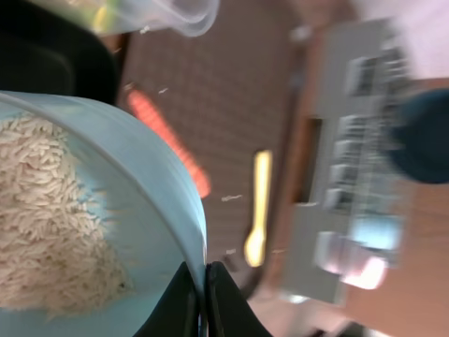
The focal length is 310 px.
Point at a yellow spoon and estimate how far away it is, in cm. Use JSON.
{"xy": [255, 240], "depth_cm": 42.4}
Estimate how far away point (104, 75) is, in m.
0.205
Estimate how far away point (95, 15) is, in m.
0.204
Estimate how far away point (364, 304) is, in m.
0.980
